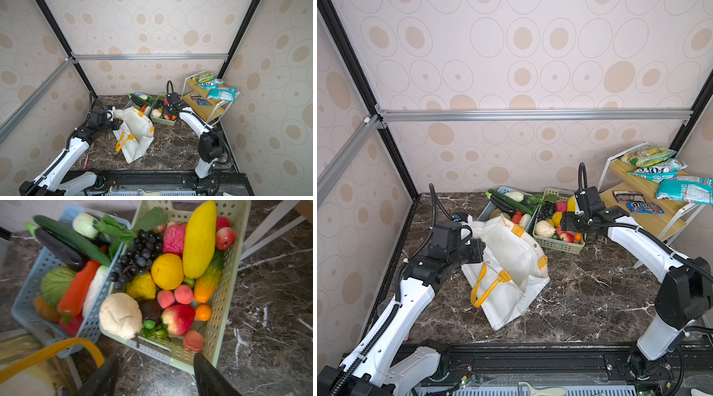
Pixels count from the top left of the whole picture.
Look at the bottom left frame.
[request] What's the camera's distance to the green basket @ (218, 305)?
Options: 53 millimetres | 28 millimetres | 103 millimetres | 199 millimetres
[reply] 199 millimetres
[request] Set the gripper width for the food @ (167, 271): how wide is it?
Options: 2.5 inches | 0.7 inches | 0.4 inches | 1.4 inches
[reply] 2.5 inches
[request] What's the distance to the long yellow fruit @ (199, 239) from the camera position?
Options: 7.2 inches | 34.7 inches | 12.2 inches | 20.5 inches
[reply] 7.2 inches
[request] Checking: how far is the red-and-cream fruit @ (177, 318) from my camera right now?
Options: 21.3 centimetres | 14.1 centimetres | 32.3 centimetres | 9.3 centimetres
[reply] 21.3 centimetres
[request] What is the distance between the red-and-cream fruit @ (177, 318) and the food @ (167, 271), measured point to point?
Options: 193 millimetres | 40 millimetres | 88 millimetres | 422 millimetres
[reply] 88 millimetres
